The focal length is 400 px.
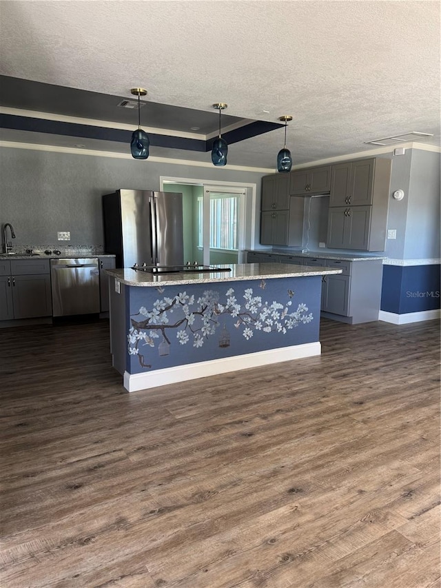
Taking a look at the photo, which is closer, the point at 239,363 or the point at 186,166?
the point at 239,363

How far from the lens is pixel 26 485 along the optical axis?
2033 mm

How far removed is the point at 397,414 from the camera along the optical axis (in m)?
2.88

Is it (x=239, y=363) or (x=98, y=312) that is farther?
(x=98, y=312)

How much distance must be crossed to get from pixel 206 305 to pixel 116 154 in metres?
3.45

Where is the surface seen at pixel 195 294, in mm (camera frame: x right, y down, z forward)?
(-217, 6, 3414)

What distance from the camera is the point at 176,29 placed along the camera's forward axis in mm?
2178

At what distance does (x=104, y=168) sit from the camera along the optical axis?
5797 mm

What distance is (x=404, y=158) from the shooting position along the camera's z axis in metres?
5.19

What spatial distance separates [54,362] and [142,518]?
7.93ft

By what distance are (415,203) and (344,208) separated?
3.01ft

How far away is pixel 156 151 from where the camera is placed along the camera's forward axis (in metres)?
5.62

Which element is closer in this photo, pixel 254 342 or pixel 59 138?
pixel 254 342

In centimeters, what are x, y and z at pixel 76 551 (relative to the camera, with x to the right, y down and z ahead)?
(-59, 106, 163)

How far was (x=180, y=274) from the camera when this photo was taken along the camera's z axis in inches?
135

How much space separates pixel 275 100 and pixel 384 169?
2.58 metres

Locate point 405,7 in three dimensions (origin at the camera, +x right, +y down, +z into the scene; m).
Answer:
(0.91, -1.41, 1.95)

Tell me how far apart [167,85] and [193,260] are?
16.6 ft

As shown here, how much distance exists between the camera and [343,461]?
7.54ft

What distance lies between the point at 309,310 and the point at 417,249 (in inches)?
93.0

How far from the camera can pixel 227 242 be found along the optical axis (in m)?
7.52

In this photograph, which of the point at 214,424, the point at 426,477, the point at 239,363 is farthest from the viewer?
the point at 239,363

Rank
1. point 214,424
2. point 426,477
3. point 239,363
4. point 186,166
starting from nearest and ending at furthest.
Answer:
point 426,477
point 214,424
point 239,363
point 186,166
